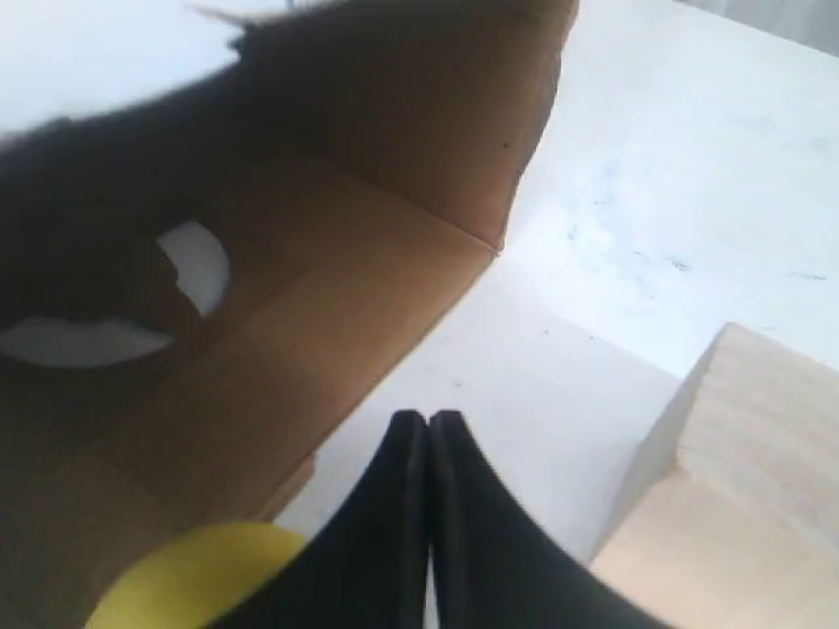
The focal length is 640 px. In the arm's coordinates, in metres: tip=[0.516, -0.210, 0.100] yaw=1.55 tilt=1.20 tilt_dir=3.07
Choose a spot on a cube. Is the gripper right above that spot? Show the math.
Cube: pixel (734, 485)
Where the gripper would land: (386, 621)
Offset right in the picture ≈ 0.072 m
Offset up in the picture ≈ 0.010 m
Picture right, in the arm's axes = (cos(yaw), sin(yaw)) = (cos(1.55), sin(1.55)) = (0.021, 1.000)
Picture up, in the arm's axes = (-sin(yaw), cos(yaw)) = (-1.000, 0.021)
Move = offset right × picture right + offset up × picture up = 0.072 × (0.021, 1.000) + 0.010 × (-1.000, 0.021) = (-0.008, 0.072) m
New position = tip + move = (0.516, -0.210) + (-0.008, 0.072) = (0.508, -0.138) m
Length of the move = √((-0.008)² + 0.072²) = 0.072 m
Lined up (within 0.02 m)? 0.072 ≥ 0.02, so no
